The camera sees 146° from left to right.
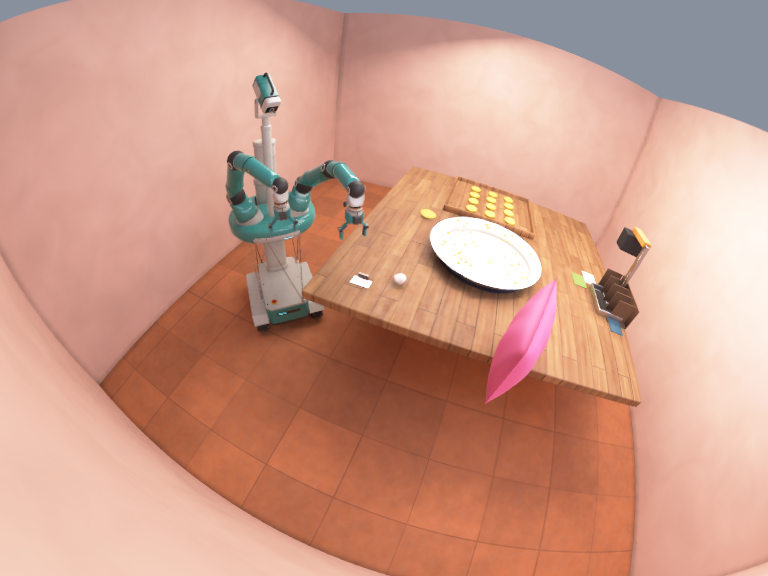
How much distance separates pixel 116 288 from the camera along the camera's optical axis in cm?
145.6

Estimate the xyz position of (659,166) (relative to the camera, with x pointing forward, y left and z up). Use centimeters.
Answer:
(195.4, -279.0, 123.1)

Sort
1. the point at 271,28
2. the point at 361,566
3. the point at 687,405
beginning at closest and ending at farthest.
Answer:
the point at 361,566, the point at 687,405, the point at 271,28

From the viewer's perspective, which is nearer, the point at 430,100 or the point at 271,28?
the point at 271,28

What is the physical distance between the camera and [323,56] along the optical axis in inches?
104.40

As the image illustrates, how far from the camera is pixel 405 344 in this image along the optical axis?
206.2cm

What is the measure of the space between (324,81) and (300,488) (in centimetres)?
383.8

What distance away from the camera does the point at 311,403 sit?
1.66 meters

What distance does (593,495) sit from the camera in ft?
4.13

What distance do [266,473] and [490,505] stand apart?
122.6cm

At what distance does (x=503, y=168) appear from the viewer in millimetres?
3213

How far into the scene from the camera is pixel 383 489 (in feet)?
4.36

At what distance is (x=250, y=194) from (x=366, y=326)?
1.70 metres

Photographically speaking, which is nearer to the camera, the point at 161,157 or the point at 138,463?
the point at 138,463

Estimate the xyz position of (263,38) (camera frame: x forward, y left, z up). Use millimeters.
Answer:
(1784, 1022, 2115)

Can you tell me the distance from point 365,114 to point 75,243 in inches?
132.99

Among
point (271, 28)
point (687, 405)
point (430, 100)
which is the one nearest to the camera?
point (687, 405)

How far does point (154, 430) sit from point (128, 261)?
1113 mm

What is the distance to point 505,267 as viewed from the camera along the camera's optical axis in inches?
63.98

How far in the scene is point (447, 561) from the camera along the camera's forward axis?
1.04 metres

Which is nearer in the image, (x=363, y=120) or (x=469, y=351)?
(x=469, y=351)

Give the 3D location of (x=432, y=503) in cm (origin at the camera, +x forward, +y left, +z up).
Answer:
(128.7, -25.5, -113.3)

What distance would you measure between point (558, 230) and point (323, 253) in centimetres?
205.6
